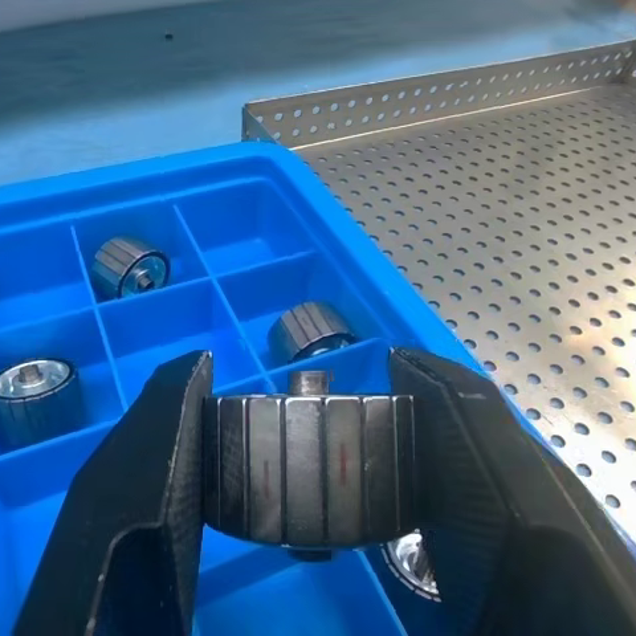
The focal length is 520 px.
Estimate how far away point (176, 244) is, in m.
0.27
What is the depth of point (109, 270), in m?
0.24
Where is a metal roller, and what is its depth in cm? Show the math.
Location: (308, 467)
Edge pixels: (204, 460), (414, 460)
Apparent size = 414 − 204 = 210 px
Physical size ≈ 3.2 cm
Depth = focal length × physical size / apparent size = 520 × 3.2 / 210 = 7.9 cm
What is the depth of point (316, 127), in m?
0.37
